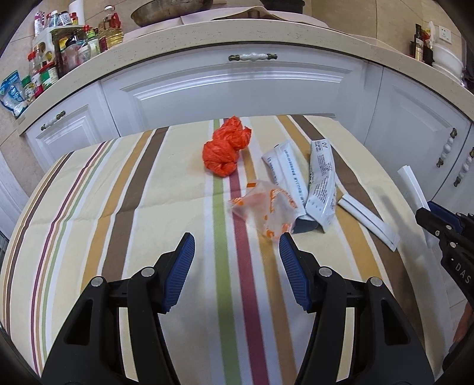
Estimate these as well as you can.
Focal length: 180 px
- Does the orange bag at pixel (x=231, y=138) fit in 9.3 cm of space side to side?
- Yes.
